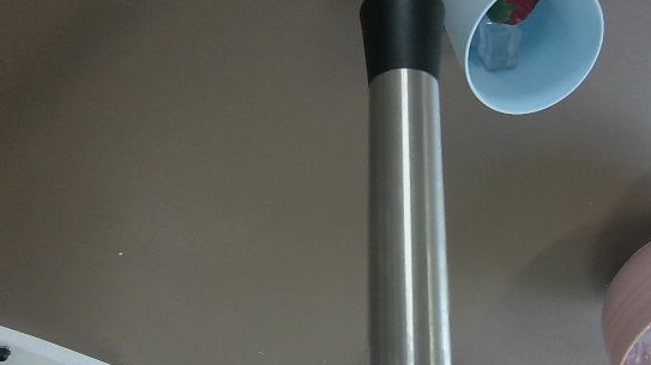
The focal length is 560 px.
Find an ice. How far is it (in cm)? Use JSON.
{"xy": [498, 46], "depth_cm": 33.6}
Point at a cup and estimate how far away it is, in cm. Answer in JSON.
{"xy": [565, 25], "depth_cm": 32.0}
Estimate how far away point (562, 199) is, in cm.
48.0
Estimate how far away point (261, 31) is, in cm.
34.5
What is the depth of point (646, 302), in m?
0.46
